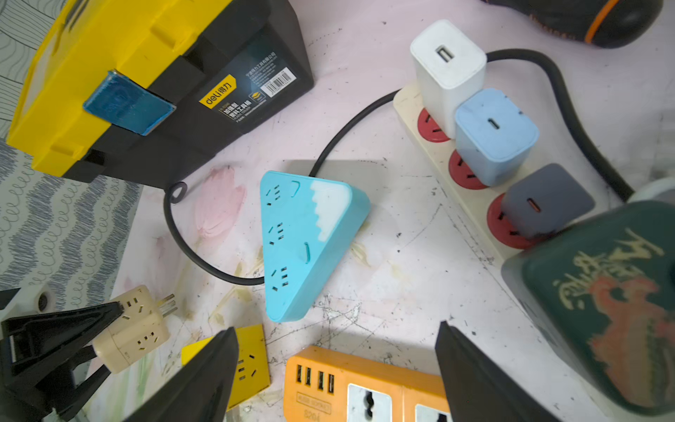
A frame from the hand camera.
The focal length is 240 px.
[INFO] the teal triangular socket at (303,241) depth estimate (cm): 21.4
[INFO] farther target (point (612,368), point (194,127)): point (194,127)
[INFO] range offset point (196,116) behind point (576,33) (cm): 12.7
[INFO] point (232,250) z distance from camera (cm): 32.1
